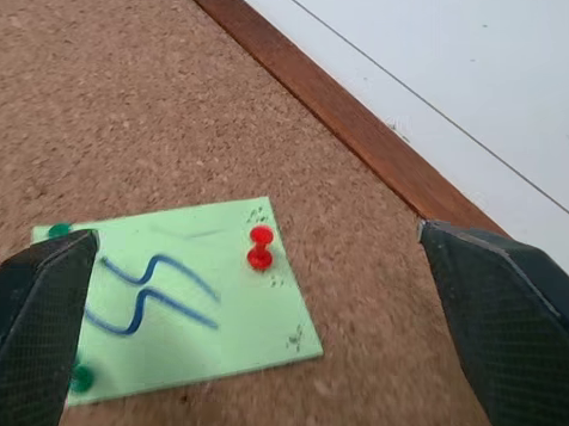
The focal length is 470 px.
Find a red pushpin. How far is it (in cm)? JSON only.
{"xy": [259, 257], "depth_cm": 13.8}
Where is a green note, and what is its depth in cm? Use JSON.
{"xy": [219, 318], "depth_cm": 13.2}
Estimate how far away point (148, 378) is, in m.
0.122
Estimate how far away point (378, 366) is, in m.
0.127
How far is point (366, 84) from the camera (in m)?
0.201
